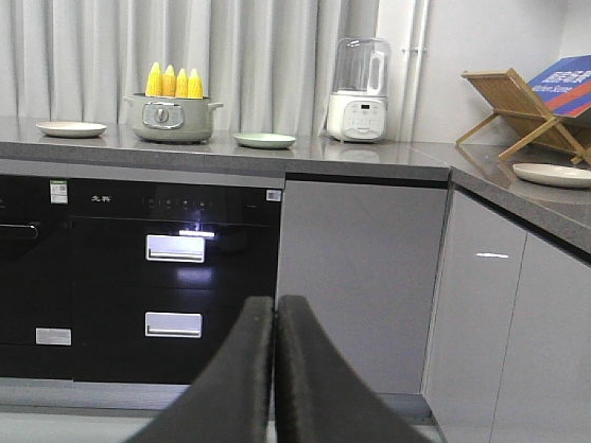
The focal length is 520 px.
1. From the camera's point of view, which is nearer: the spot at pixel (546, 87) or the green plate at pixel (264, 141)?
green plate at pixel (264, 141)
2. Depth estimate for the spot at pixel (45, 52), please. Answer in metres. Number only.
1.94
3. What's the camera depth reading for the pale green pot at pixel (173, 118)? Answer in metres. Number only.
1.49
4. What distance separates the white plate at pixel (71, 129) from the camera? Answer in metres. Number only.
1.50
